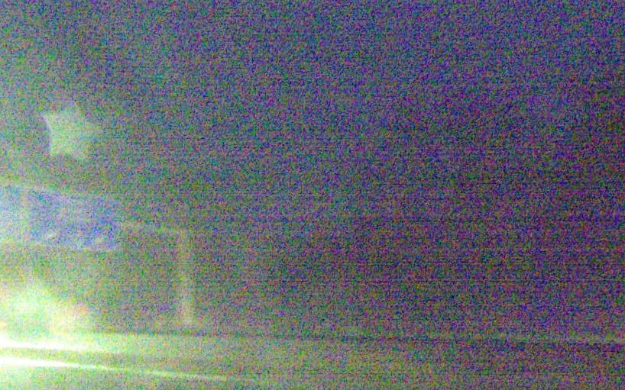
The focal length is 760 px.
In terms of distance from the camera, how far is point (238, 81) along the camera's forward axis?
6.24 ft

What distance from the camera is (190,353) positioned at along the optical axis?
1498 centimetres

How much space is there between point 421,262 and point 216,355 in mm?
45198

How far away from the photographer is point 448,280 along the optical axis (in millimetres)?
49562

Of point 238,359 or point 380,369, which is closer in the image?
point 380,369

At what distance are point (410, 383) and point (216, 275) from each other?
5523cm

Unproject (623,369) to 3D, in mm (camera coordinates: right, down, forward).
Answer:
(3985, 2186, 9688)

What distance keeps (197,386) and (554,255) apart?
157 ft

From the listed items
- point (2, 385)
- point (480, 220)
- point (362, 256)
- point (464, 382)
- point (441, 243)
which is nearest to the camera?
point (464, 382)

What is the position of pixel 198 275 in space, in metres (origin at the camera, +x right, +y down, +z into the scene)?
(-11.96, 8.24, 78.85)

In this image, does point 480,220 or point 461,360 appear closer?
point 461,360

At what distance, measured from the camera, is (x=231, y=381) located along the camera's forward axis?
13.8 m

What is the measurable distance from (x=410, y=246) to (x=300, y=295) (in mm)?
9266

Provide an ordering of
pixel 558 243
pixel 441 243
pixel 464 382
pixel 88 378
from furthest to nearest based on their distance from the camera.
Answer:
pixel 558 243 > pixel 441 243 > pixel 88 378 > pixel 464 382

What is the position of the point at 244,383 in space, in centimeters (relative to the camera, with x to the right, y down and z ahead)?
(-123, 333, 1353)

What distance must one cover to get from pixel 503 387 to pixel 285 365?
422cm

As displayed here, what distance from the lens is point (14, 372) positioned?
1665cm

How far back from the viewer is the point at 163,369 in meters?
15.3

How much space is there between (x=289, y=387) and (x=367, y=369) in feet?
5.11

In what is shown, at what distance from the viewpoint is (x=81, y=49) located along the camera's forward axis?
1.32 meters

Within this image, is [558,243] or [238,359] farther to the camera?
[558,243]

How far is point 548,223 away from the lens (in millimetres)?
57390

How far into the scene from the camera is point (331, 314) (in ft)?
184
